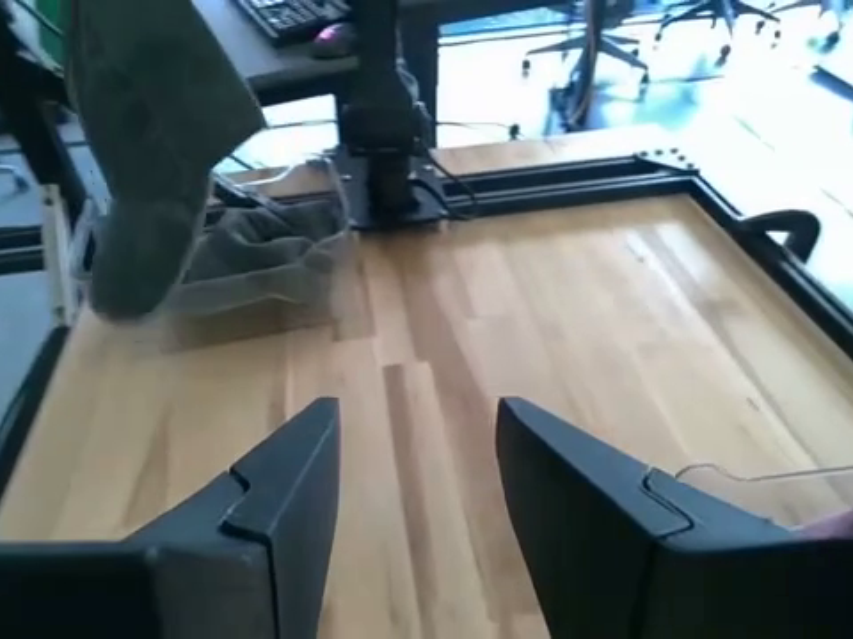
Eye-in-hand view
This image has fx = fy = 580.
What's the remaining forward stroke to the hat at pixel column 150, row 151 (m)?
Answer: 0.278
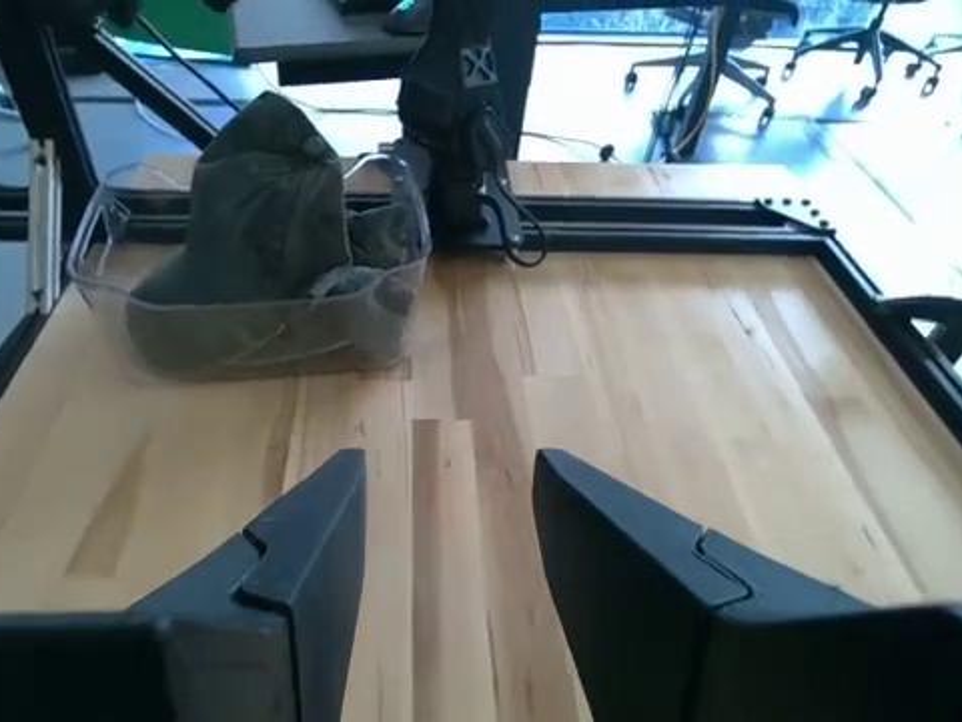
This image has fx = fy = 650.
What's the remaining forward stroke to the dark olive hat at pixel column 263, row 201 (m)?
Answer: 0.400
